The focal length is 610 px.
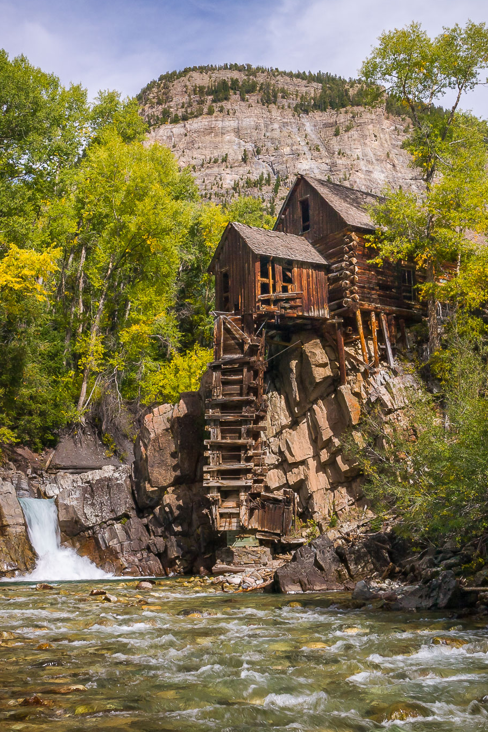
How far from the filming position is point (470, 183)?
26.8 m

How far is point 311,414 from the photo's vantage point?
2608 centimetres

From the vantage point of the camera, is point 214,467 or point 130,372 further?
point 130,372

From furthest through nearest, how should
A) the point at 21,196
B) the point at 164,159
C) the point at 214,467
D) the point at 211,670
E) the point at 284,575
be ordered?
the point at 164,159 > the point at 21,196 > the point at 214,467 > the point at 284,575 > the point at 211,670

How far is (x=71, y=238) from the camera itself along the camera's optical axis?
37596mm

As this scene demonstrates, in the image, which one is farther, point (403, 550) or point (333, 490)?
point (333, 490)

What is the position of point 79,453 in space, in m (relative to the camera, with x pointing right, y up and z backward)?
(-8.35, -4.45, -31.31)

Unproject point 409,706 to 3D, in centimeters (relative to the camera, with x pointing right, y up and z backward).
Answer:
(183, -378, -680)

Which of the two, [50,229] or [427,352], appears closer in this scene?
[427,352]

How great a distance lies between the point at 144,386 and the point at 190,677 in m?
26.7

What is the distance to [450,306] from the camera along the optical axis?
94.8 ft

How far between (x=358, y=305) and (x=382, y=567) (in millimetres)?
12393

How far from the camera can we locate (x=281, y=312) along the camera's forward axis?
85.4 feet

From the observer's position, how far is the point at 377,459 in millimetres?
23143

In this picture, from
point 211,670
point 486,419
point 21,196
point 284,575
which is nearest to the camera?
point 211,670

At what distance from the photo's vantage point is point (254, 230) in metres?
28.5

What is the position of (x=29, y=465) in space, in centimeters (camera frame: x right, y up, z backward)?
(-1019, -472, -2930)

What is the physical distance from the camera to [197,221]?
42406 millimetres

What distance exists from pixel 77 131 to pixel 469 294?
26.6 metres

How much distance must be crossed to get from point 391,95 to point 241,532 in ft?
72.7

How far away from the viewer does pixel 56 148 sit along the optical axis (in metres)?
35.1

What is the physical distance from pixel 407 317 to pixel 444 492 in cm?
1678

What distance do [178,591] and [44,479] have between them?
41.9ft
